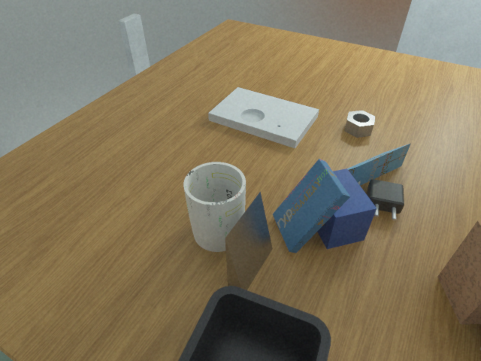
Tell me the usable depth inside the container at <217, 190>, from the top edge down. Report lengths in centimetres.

7

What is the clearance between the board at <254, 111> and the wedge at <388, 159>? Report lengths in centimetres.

7

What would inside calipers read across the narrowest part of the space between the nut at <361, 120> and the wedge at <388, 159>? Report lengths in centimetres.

4

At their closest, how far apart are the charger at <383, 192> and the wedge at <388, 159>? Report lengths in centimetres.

1

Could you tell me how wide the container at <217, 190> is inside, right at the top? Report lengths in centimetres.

5

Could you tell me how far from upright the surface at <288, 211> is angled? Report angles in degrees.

32

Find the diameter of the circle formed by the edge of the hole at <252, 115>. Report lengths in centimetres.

4

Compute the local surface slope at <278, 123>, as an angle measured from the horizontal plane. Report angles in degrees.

0

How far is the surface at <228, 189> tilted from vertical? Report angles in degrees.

1

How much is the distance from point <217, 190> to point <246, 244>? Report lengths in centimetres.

8

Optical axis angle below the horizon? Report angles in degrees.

43

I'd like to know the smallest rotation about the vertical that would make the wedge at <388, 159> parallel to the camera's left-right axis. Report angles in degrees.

30

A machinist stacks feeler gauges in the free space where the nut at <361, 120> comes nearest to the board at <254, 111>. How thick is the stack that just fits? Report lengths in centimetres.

4

